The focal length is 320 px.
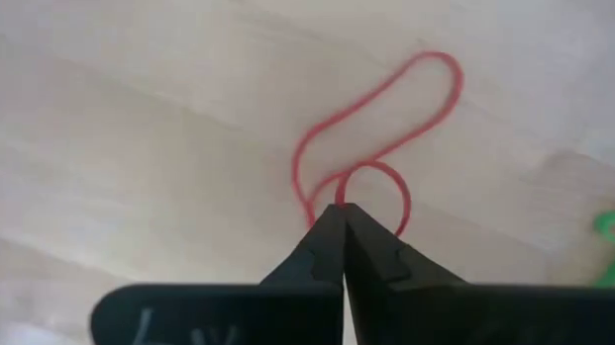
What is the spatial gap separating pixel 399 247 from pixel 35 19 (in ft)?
0.513

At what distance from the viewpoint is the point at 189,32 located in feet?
0.408

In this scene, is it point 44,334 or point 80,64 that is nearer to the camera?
point 80,64

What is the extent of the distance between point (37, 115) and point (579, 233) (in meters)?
0.248

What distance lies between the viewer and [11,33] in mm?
125

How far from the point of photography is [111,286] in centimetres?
15.9

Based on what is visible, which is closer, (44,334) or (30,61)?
(30,61)

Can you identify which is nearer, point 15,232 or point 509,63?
point 509,63

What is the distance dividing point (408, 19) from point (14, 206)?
0.191 meters

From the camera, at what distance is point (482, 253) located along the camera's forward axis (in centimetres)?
15.3

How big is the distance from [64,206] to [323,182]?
4.70 inches

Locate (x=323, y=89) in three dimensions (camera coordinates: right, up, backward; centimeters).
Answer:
(0.6, 3.4, -13.1)

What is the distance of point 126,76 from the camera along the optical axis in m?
0.129

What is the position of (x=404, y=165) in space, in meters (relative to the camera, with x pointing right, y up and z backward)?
(0.042, 0.003, -0.140)

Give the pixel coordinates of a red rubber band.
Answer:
(371, 125)

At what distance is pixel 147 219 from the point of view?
148 millimetres

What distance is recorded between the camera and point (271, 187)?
5.64 inches

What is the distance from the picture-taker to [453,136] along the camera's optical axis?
0.136 metres
